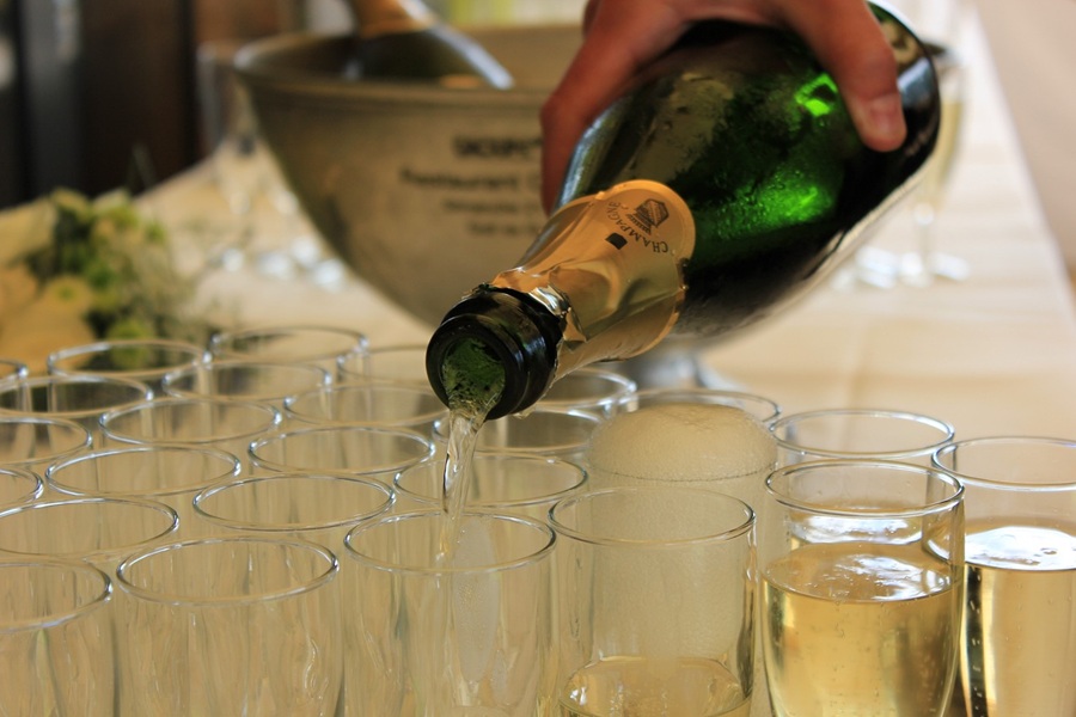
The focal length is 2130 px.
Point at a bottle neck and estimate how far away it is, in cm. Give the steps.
Location: (570, 300)
Edges: (439, 393), (690, 214)
Size in pixels = sqrt((690 - 439)**2 + (393 - 214)**2) = 308 px
Real size ~ 10.5 cm
Distance from the camera = focal length * real size / size in pixels = 2130 * 10.5 / 308 = 72.6 cm
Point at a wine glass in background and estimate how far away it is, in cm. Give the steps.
Location: (939, 177)
Edges: (924, 285), (958, 0)
Size in pixels = sqrt((958 - 924)**2 + (285 - 0)**2) = 287 px
Real size ~ 20.1 cm
Distance from the camera = focal length * real size / size in pixels = 2130 * 20.1 / 287 = 149.2 cm
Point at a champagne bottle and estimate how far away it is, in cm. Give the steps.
Location: (689, 213)
Edges: (434, 388), (925, 51)
Size in pixels = sqrt((925 - 434)**2 + (388 - 51)**2) = 596 px
Real size ~ 23.4 cm
Distance from the camera = focal length * real size / size in pixels = 2130 * 23.4 / 596 = 83.6 cm
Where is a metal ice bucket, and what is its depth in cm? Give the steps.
Location: (410, 159)
Edges: (240, 78), (544, 214)
Size in pixels = sqrt((544 - 240)**2 + (214 - 78)**2) = 333 px
Real size ~ 16.7 cm
Distance from the camera = focal length * real size / size in pixels = 2130 * 16.7 / 333 = 106.8 cm
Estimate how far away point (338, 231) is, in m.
1.106
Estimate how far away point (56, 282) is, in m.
1.182
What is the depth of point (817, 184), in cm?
85.9
